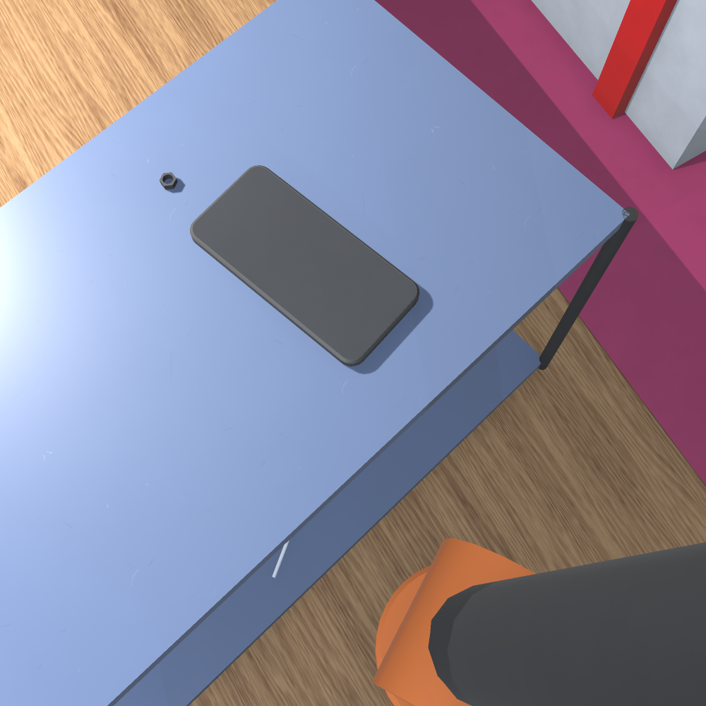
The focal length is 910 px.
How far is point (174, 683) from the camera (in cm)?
74.9
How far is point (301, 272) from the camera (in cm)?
56.2
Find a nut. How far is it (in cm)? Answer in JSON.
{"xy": [166, 176], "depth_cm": 59.2}
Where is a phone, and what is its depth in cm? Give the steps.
Pixel: (305, 265)
Endpoints: (221, 194), (390, 332)
Size in pixels = √((390 - 221)² + (332 - 194)²) = 218 px
Actual size ≈ 14.2 cm
Depth = focal length × actual size / size in pixels = 910 × 14.2 / 218 = 59.3 cm
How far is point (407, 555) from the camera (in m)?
0.80
